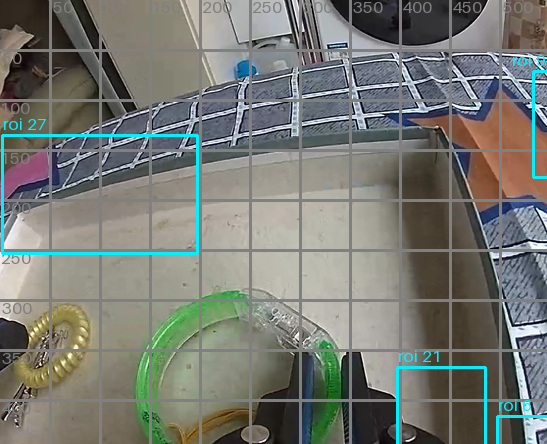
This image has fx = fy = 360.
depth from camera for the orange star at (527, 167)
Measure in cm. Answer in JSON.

{"estimate_cm": 16.7}

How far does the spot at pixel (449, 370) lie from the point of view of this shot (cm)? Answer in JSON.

{"estimate_cm": 11.2}

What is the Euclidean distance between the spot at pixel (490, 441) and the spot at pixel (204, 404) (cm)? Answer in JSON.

{"estimate_cm": 10.7}

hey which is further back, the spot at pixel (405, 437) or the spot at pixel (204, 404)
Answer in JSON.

{"estimate": "spot at pixel (204, 404)"}

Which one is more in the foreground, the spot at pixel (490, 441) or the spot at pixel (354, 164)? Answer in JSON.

{"estimate": "spot at pixel (490, 441)"}

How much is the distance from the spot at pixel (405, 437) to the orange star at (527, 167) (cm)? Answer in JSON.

{"estimate_cm": 17.3}

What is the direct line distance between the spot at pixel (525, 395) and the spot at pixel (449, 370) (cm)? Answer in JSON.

{"estimate_cm": 3.3}

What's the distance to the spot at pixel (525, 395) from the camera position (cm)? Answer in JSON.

{"estimate_cm": 9.8}

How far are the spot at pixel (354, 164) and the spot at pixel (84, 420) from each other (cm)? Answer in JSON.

{"estimate_cm": 18.3}

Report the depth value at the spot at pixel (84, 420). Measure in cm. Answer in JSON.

{"estimate_cm": 13.8}

